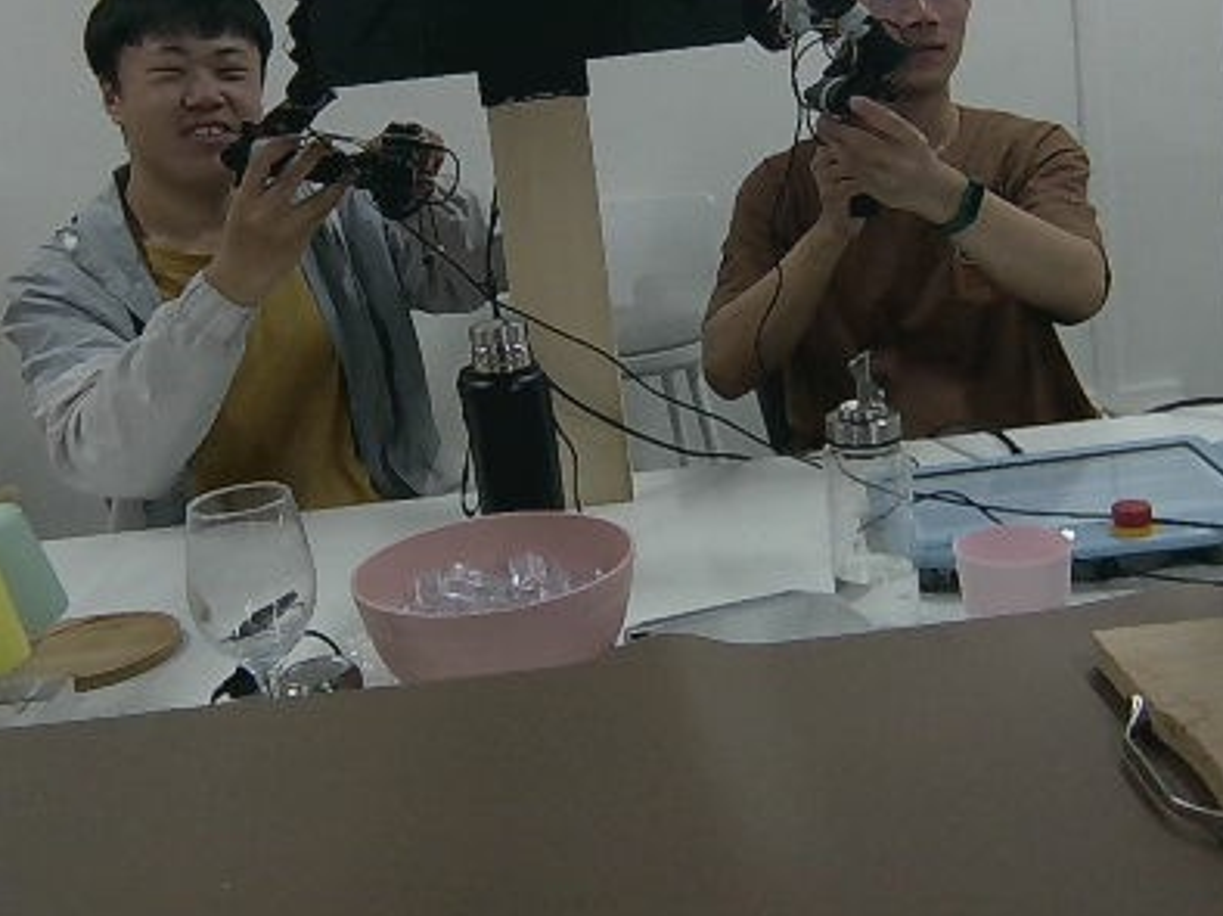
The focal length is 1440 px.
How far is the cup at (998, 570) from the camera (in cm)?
88.7
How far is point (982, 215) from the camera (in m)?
1.482
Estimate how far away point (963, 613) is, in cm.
103.7
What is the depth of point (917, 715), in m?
0.688
